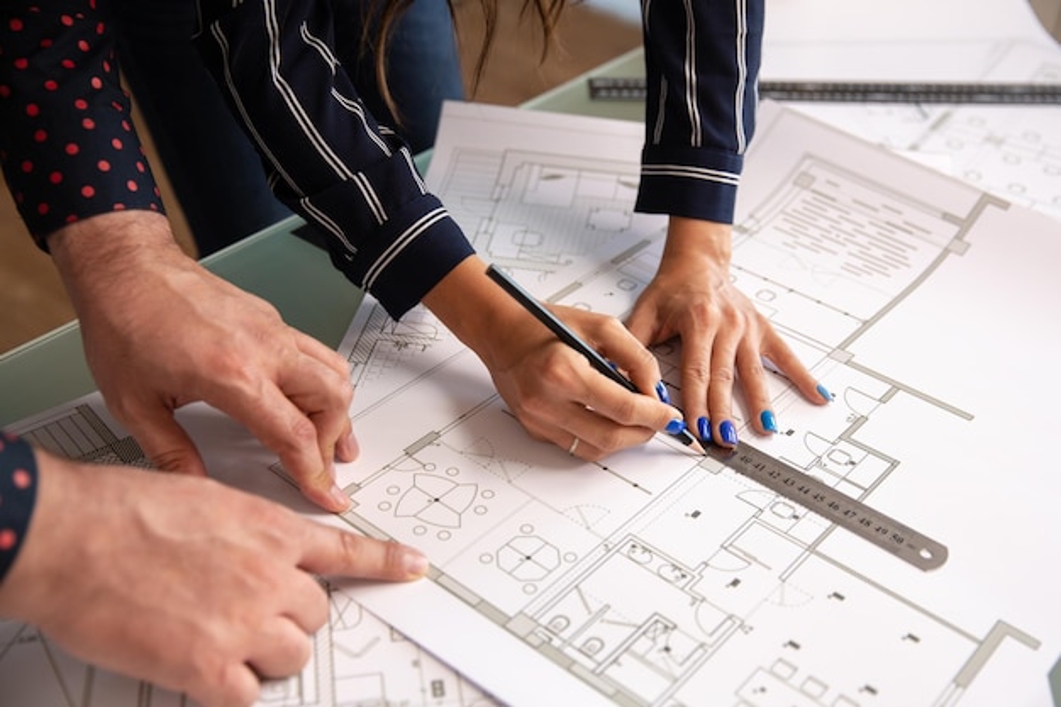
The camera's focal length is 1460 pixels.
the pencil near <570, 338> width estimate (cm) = 0.7
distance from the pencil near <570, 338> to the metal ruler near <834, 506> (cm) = 17.6
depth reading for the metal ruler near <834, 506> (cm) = 81.3
